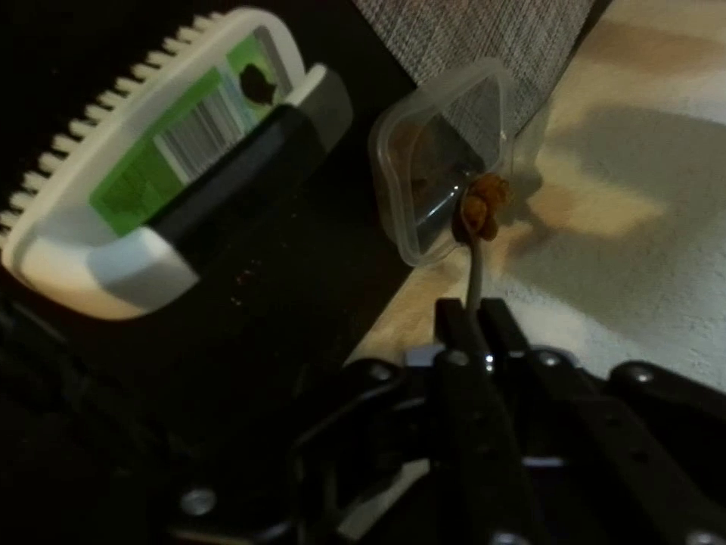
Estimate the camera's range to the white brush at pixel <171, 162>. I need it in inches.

6.2 inches

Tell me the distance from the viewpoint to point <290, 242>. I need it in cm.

25.4 centimetres

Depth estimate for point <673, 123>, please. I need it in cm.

35.5 centimetres

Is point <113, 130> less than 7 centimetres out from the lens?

no

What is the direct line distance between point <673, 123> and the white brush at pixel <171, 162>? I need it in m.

0.328 metres

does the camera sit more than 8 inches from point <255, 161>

no

